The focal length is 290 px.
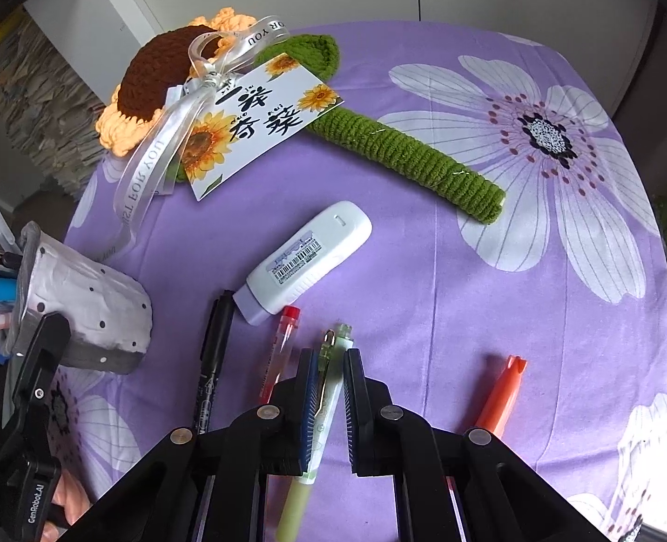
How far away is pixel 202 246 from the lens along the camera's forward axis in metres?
0.169

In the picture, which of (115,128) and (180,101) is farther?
(115,128)

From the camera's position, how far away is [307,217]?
0.531 ft

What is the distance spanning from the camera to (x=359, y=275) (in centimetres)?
14.4

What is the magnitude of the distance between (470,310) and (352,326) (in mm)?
58

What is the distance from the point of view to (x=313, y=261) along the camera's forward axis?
133mm

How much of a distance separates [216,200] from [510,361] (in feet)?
0.643

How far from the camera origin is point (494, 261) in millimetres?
133

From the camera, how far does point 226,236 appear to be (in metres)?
0.168

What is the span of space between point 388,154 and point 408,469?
0.472 ft

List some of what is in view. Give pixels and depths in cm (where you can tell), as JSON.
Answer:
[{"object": "purple flowered tablecloth", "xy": [428, 300], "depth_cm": 13.3}, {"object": "black marker", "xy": [212, 361], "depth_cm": 13.5}, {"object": "red-capped clear pen", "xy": [280, 351]}]

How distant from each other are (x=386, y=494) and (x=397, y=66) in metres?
0.304

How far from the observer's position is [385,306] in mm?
136

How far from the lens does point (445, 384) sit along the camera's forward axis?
11.8 cm

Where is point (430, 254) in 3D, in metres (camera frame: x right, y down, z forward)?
(0.050, -0.009, 0.141)

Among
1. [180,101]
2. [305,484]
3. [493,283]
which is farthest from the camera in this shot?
[180,101]

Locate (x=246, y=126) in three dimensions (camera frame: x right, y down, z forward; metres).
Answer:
(-0.056, -0.093, 0.163)

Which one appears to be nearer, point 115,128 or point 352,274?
point 352,274
